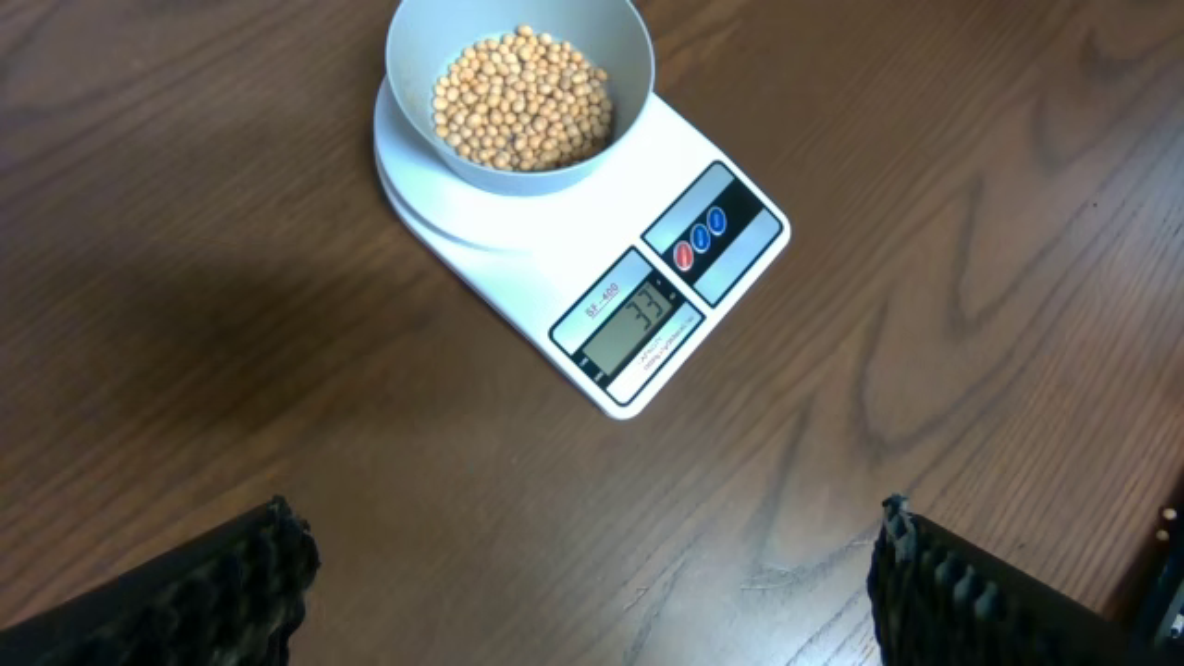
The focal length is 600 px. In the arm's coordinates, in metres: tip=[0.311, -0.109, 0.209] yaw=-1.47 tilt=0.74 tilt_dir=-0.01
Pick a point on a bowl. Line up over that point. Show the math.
Bowl: at (618, 49)
Spot straight below the gripper: (548, 518)
Error right in the image ≈ 0.026 m
Error up in the image ≈ 0.225 m
Image right, in the arm's axes = (cos(yaw), sin(yaw)) = (cos(-1.47), sin(-1.47)) = (0.101, -0.995)
Image up, in the arm's axes = (-sin(yaw), cos(yaw)) = (0.995, 0.101)
Move = error right × image right + error up × image up = 0.026 × (0.101, -0.995) + 0.225 × (0.995, 0.101) = (0.227, -0.003) m
Goal = tip + move = (0.311, -0.109) + (0.227, -0.003) = (0.538, -0.112) m
Length of the move = √(0.227² + (-0.003)²) = 0.227 m
Lined up before the move (within 0.02 m)? 0.227 ≥ 0.02, so no
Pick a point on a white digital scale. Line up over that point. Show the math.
White digital scale: at (615, 261)
Spot straight below the gripper: (548, 518)
Error right in the image ≈ 0.030 m
Error up in the image ≈ 0.130 m
Image right, in the arm's axes = (cos(yaw), sin(yaw)) = (cos(-1.47), sin(-1.47)) = (0.101, -0.995)
Image up, in the arm's axes = (-sin(yaw), cos(yaw)) = (0.995, 0.101)
Move = error right × image right + error up × image up = 0.030 × (0.101, -0.995) + 0.130 × (0.995, 0.101) = (0.132, -0.017) m
Goal = tip + move = (0.311, -0.109) + (0.132, -0.017) = (0.443, -0.126) m
Length of the move = √(0.132² + (-0.017)²) = 0.133 m
Lined up before the move (within 0.02 m)? 0.133 ≥ 0.02, so no
